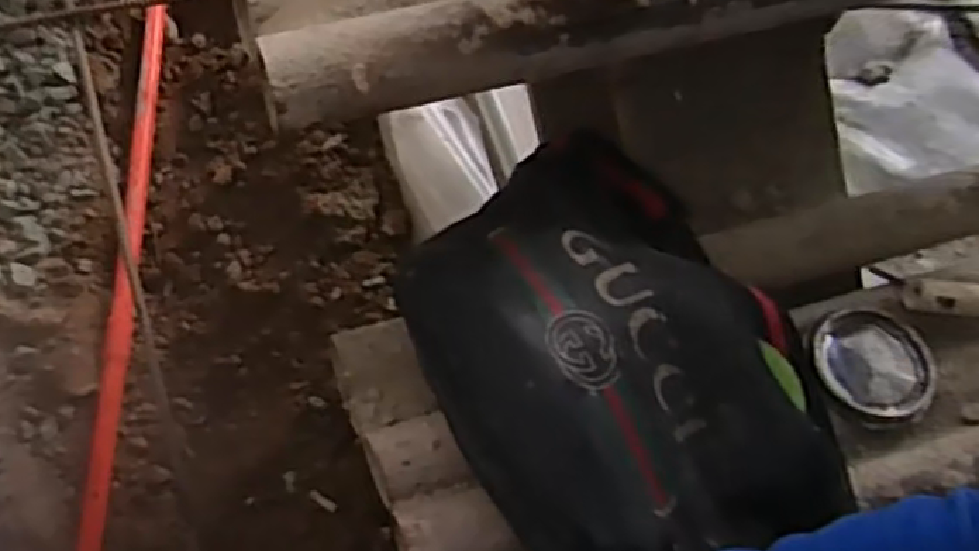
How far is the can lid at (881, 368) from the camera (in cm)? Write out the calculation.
Opposite edges: (813, 366), (936, 366)
Real span ≈ 7.3 cm
Apparent span = 936 − 813 = 123 px
Focal length ≈ 930 px
Distance = focal length × real span / apparent span = 930 × 7.3 / 123 = 55.2 cm
